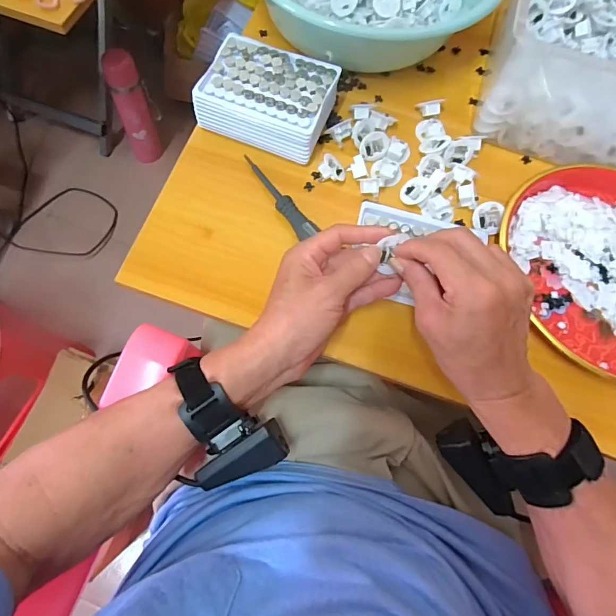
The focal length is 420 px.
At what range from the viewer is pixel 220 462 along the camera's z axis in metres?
0.33

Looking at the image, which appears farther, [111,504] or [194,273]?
[194,273]

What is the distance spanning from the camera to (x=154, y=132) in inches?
33.53

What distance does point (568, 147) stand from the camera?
0.44 m

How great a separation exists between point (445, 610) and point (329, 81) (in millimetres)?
435

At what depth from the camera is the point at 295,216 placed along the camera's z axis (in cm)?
40.6

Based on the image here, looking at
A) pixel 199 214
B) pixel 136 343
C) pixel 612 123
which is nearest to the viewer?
pixel 136 343

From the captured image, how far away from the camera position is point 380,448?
0.39 metres

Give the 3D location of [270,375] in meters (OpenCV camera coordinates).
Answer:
(-0.030, 0.048, 0.325)

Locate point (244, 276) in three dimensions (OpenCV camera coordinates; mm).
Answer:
(-63, -33, 402)

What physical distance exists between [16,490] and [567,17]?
664 mm

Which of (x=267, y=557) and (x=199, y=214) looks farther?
(x=199, y=214)

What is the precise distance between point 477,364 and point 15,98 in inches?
39.14

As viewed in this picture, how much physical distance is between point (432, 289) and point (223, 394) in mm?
175

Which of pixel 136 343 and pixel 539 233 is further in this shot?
pixel 539 233

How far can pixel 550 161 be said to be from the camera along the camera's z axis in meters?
0.47

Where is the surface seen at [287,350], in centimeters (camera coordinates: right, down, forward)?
(-1.7, 2.9, 31.9)

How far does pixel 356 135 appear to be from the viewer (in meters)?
0.44

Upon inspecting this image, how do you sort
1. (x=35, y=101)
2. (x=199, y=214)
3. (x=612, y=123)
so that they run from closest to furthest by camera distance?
(x=199, y=214) → (x=612, y=123) → (x=35, y=101)

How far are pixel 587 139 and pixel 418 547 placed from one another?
40.2 centimetres

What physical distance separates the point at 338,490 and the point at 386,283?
0.17m

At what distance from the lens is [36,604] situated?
0.30m

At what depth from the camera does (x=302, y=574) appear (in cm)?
29.0
